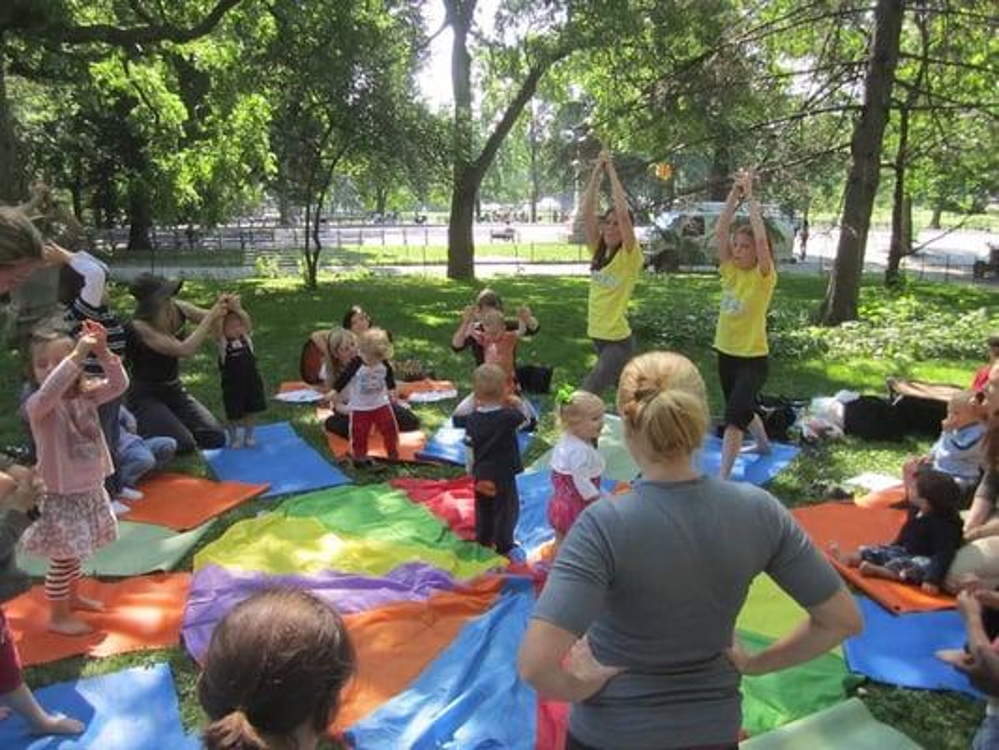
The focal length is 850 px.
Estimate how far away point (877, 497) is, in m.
6.051
